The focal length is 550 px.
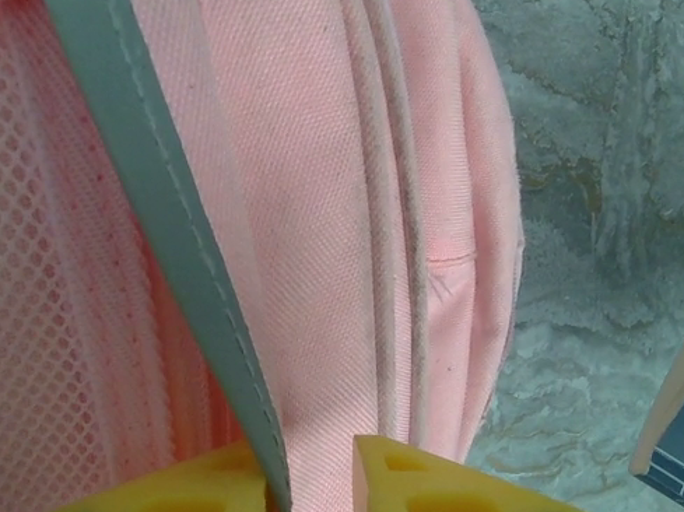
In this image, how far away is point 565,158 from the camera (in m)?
0.287

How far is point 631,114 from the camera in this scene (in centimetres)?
31.0

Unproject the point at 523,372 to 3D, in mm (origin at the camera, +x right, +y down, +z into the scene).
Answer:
(90, 58, 276)

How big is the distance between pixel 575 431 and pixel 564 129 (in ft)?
0.516

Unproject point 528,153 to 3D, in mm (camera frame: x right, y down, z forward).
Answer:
(91, -50, 275)

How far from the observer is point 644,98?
31.5cm

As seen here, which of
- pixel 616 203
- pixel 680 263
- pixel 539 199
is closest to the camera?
pixel 539 199

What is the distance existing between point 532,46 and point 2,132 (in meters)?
0.261

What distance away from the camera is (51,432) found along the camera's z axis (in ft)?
0.268

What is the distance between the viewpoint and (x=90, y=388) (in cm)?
8.4

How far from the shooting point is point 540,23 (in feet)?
0.909

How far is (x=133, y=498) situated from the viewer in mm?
67

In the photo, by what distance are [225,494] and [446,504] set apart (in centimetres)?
2.9

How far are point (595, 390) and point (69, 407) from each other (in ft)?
0.936

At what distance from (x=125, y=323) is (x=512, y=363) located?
0.226 m

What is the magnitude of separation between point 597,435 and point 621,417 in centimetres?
2.1

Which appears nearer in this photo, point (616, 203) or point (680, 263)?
point (616, 203)

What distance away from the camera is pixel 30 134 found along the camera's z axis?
0.239 ft

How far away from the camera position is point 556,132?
0.929ft

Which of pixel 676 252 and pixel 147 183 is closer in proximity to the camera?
pixel 147 183

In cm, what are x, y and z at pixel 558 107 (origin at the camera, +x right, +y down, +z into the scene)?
(10.9, -7.5, 28.4)

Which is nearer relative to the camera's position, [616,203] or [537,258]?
[537,258]

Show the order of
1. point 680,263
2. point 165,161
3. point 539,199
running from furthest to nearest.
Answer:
point 680,263 → point 539,199 → point 165,161
